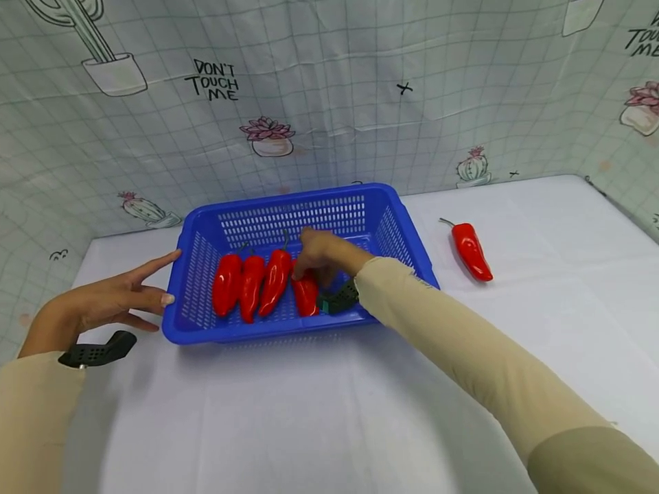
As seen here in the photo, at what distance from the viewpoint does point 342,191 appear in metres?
0.572

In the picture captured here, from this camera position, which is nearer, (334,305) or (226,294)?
(334,305)

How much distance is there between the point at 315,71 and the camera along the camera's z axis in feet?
1.446

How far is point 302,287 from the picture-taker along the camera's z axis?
0.509 metres

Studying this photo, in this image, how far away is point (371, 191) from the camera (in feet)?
1.861

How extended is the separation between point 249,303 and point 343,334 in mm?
151

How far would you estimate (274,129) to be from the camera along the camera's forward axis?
0.511 meters

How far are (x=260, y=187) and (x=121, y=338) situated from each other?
35.1 cm

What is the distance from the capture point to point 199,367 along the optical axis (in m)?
0.467

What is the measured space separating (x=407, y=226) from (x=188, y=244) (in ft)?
1.074

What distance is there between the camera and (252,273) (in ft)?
1.754

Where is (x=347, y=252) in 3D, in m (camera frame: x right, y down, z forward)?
(0.022, 0.007, 0.400)

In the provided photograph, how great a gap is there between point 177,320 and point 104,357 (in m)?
0.087

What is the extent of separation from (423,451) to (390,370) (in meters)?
0.105

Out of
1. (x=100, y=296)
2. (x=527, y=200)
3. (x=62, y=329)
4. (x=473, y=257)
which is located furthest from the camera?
(x=527, y=200)

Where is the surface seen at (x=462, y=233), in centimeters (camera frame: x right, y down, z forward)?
(22.7, -2.6, 58.2)

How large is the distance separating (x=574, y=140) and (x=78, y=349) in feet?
2.793

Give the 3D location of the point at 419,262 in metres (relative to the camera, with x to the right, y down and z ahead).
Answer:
(0.119, 0.023, 0.449)

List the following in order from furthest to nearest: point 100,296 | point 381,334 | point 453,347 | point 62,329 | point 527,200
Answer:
point 527,200 > point 381,334 > point 100,296 > point 62,329 > point 453,347

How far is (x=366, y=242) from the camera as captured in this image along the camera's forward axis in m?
0.614

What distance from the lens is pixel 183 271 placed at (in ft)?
1.520

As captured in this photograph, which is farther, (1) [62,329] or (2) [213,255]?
(2) [213,255]

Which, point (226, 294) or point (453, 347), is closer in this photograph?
point (453, 347)
